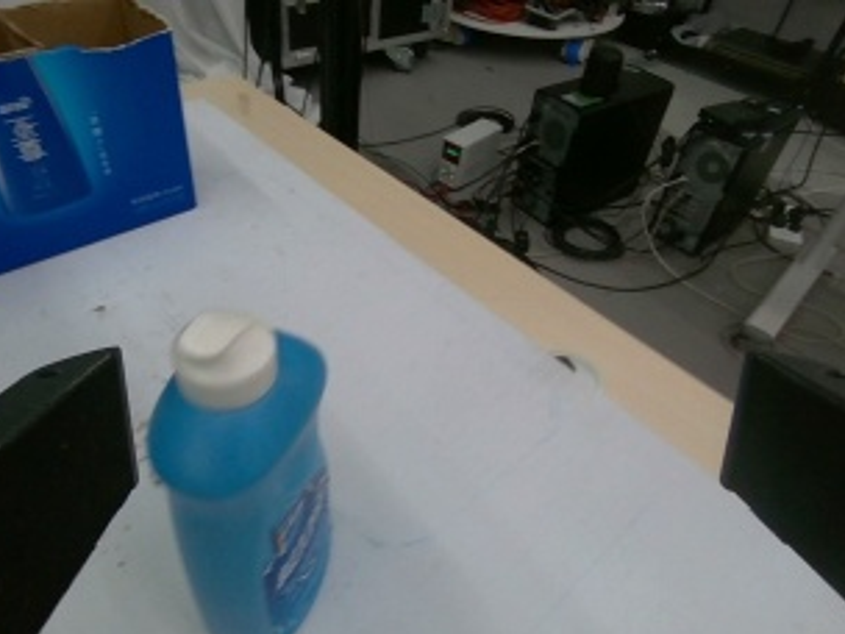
If the camera were level and pointing due north, would the white cap seen at x=223, y=348 be toward the east or west?
west

Looking from the bottom of the picture upward, is the bottle seen at x=240, y=465 seen earlier than the white cap seen at x=223, y=348?
yes

